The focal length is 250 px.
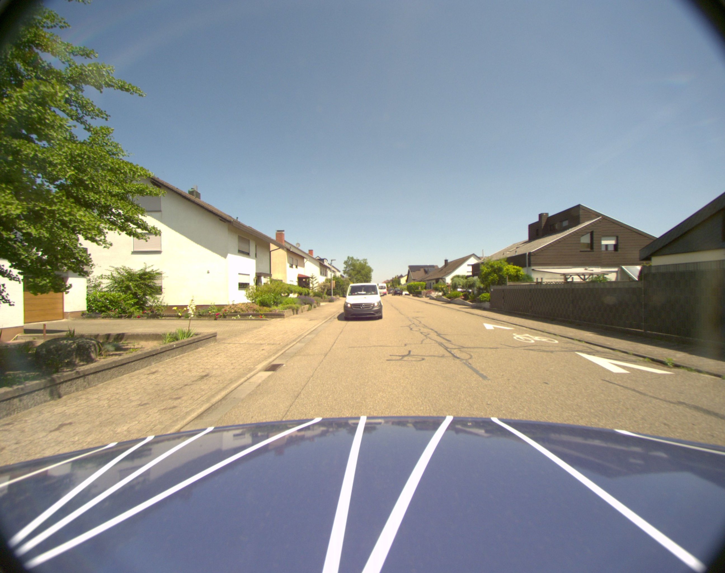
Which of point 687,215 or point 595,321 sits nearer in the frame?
point 595,321

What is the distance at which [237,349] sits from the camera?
7.15 metres

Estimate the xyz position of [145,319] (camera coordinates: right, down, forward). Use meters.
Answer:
(-11.29, 1.54, 13.13)

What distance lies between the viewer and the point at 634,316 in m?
7.36

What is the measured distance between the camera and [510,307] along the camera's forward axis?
13.7 m

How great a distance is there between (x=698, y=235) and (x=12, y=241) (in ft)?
69.8

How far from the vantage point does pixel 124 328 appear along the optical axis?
10.9 metres

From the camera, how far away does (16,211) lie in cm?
325

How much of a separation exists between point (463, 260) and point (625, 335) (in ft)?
119

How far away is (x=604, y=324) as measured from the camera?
8.53 metres

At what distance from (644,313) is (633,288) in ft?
2.49

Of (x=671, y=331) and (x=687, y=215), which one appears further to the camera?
(x=687, y=215)

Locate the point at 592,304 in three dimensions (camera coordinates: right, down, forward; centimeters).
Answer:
(787, 52, 876)

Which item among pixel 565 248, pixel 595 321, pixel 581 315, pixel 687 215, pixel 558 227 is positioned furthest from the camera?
pixel 558 227

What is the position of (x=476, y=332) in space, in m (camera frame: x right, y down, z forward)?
(3.78, 1.45, 8.57)

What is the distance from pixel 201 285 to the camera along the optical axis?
55.8ft

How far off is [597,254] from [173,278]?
30.8 meters

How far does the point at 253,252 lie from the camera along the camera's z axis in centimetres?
2052

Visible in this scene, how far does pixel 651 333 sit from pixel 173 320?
18.9 metres

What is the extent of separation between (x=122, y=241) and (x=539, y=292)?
14311mm

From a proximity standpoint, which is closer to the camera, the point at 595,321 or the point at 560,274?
the point at 595,321

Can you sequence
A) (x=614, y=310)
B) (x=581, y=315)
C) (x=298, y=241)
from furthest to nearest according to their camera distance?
1. (x=298, y=241)
2. (x=581, y=315)
3. (x=614, y=310)

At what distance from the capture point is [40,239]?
371 cm
